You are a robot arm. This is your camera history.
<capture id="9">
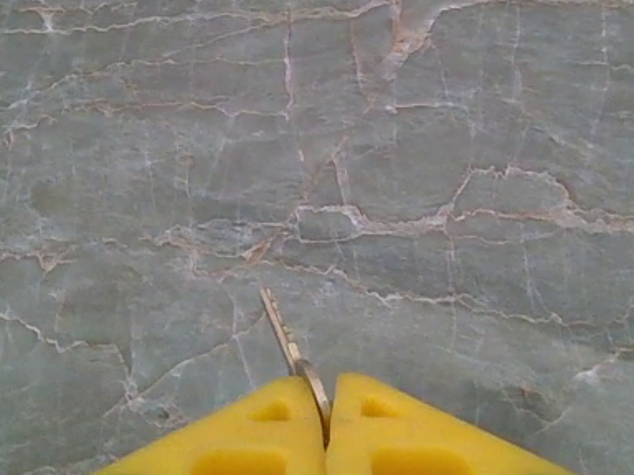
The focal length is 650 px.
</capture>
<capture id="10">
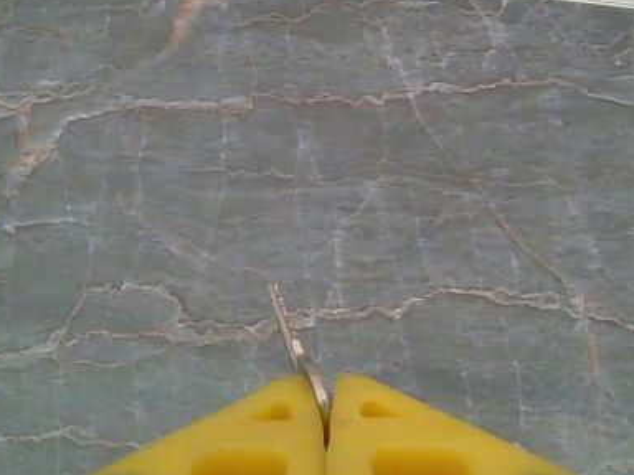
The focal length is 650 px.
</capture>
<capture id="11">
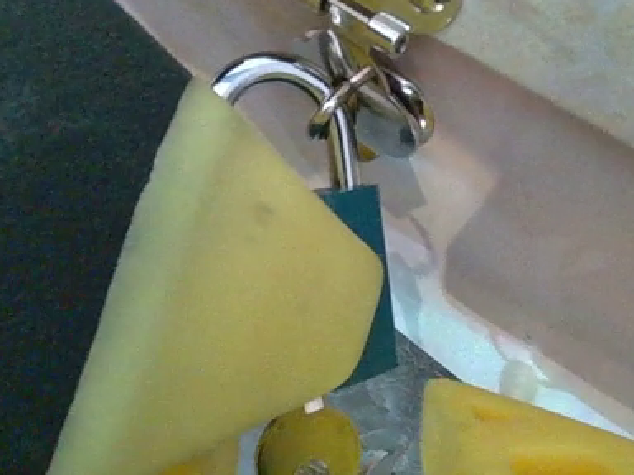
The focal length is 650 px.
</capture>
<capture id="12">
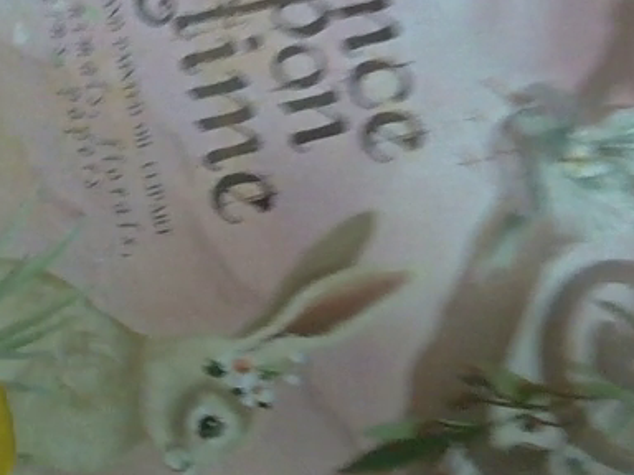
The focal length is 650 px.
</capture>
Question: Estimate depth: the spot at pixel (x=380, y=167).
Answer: 11.4 cm.

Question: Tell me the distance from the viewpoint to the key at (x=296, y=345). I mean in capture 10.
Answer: 16.9 cm.

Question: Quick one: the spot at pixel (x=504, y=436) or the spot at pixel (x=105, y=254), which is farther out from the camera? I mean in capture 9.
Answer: The spot at pixel (x=105, y=254).

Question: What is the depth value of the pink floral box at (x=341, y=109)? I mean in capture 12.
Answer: 11.3 cm.

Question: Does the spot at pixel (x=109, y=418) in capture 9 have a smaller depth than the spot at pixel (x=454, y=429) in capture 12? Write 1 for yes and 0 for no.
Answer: 0

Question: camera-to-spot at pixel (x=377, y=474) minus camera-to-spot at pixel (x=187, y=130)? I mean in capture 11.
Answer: 13.6 cm.

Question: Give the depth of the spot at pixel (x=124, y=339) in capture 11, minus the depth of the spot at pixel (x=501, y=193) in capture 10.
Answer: -13.7 cm.

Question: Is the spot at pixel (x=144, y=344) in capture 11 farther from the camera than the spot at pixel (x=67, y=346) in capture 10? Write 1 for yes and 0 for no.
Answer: 0

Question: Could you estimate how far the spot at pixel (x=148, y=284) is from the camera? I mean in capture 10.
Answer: 18.3 cm.

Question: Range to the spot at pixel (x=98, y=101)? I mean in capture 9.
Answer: 22.3 cm.

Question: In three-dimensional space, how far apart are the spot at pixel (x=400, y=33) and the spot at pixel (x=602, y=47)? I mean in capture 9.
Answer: 6.1 cm.

